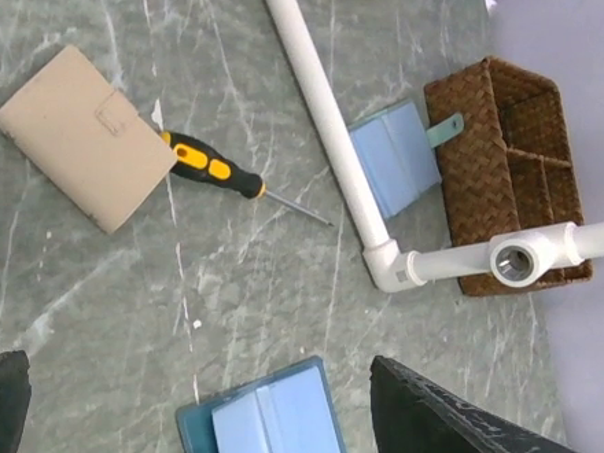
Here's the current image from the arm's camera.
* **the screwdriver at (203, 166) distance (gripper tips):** 31 centimetres
